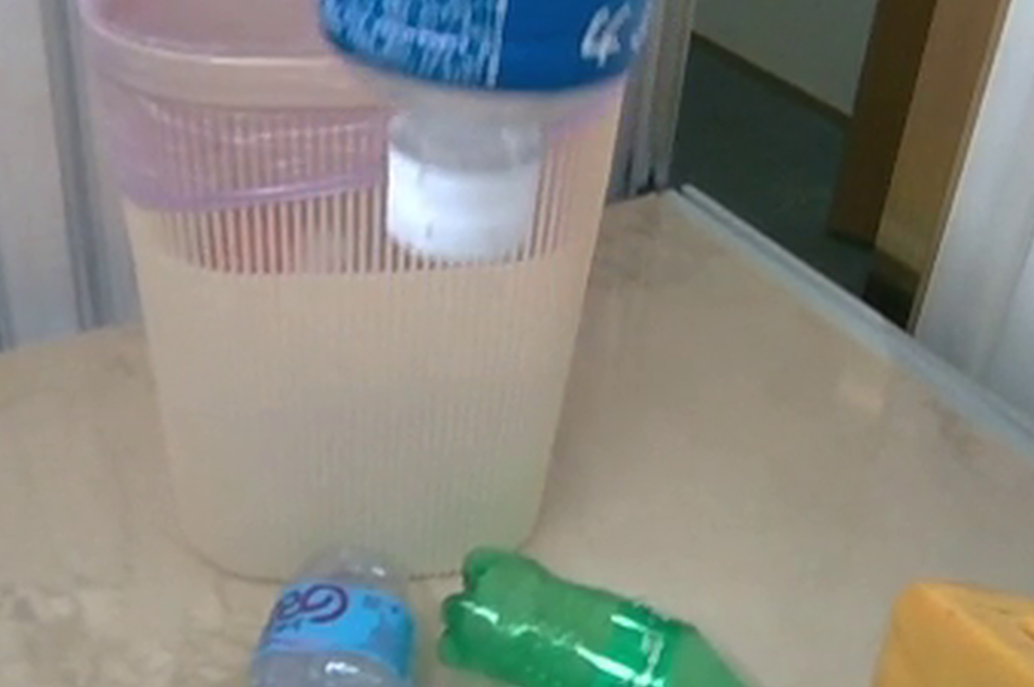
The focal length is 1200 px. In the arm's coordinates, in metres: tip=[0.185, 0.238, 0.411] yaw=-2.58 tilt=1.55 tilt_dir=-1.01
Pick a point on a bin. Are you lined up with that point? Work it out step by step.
Bin: pixel (326, 366)
Where the gripper would land if lowered straight down: below the image
Gap right in the image ≈ -0.011 m
Gap up in the image ≈ 0.367 m
Image right, in the arm's axes = (cos(yaw), sin(yaw)) = (cos(-2.58), sin(-2.58)) = (-0.846, -0.533)
Image up, in the arm's axes = (-sin(yaw), cos(yaw)) = (0.533, -0.846)
Move = gap right × image right + gap up × image up = -0.011 × (-0.846, -0.533) + 0.367 × (0.533, -0.846) = (0.205, -0.305) m
New position = tip + move = (0.185, 0.238) + (0.205, -0.305) = (0.390, -0.067) m
Length of the move = √(0.205² + (-0.305)²) = 0.367 m
Lined up (within 0.02 m)? 0.367 ≥ 0.02, so no
